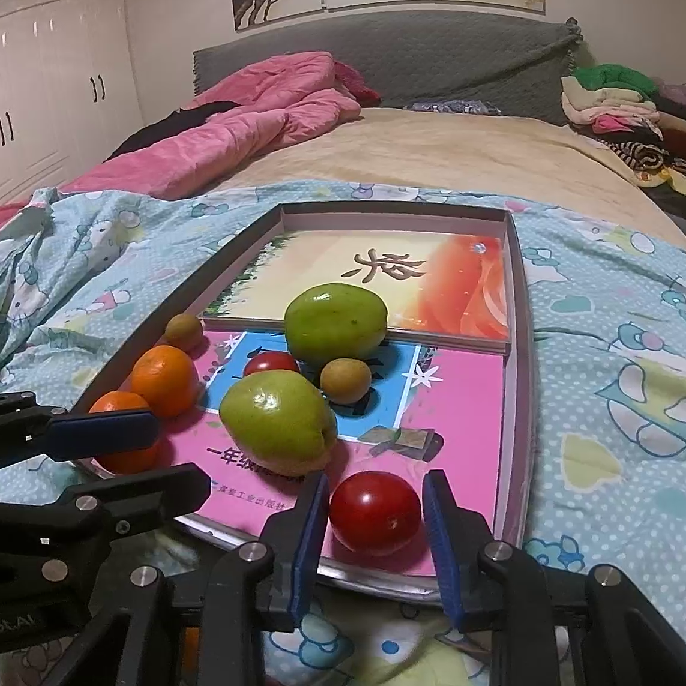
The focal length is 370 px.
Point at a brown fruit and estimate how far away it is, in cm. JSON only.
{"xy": [344, 379], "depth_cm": 17.1}
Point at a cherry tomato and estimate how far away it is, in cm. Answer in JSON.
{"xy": [374, 509], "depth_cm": 10.7}
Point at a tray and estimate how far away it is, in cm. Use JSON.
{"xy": [444, 267], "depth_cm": 25.1}
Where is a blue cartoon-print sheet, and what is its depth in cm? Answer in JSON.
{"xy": [684, 465], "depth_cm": 13.9}
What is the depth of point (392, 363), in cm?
20.0
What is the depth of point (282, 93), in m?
1.101
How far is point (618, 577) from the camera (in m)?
0.062
